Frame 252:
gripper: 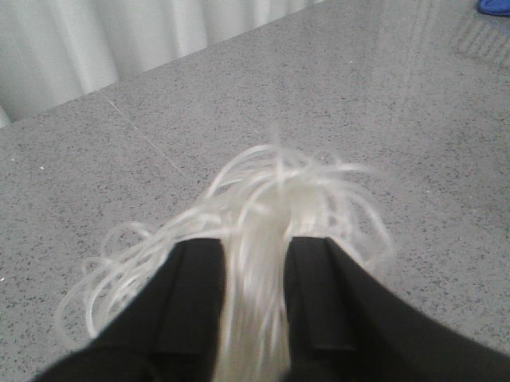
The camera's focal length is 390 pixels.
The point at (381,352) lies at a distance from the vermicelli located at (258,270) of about 0.09 metres.
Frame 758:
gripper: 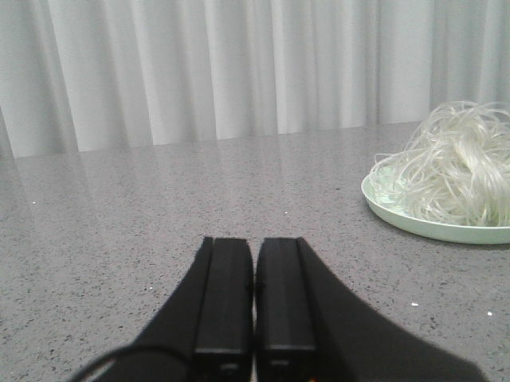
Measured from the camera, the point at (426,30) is 0.74 metres away.
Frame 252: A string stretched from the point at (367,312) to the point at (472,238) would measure 0.26 metres.
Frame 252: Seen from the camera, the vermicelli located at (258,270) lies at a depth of 0.16 metres.
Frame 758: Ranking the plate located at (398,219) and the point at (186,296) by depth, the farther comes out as the plate located at (398,219).
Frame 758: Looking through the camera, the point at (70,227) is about 0.44 metres away.
